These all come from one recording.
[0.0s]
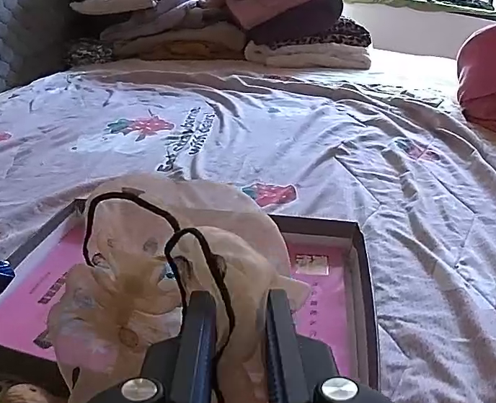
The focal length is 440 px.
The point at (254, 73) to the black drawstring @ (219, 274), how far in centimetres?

98.6 centimeters

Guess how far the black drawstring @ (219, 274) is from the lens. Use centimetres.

11.6 centimeters

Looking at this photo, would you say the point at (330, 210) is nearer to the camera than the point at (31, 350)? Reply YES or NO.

NO

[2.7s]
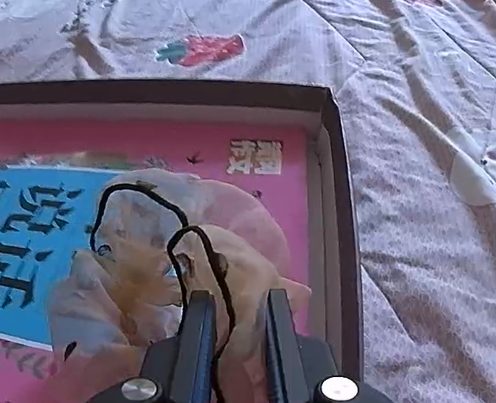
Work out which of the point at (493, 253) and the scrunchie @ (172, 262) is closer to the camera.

the scrunchie @ (172, 262)

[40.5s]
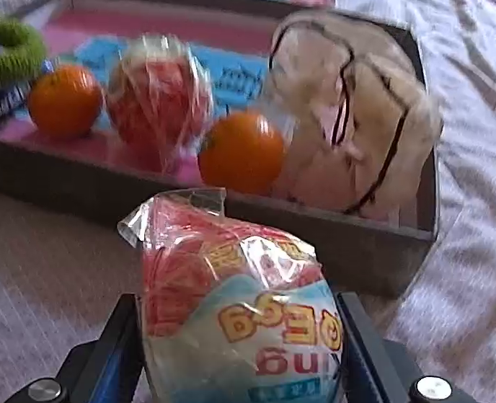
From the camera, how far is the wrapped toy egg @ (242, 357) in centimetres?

8.1 centimeters

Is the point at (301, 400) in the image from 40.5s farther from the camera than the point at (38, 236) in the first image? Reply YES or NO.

NO

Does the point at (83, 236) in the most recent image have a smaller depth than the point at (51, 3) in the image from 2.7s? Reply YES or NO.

YES

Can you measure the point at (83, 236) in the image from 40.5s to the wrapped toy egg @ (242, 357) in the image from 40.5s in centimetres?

11.9 centimeters

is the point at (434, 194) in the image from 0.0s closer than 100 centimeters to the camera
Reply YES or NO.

YES

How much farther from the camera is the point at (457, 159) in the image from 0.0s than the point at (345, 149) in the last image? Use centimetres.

43.6 centimeters

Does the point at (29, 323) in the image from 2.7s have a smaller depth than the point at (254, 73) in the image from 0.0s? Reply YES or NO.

YES

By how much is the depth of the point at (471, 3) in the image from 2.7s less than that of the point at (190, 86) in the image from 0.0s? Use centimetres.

49.4 centimeters

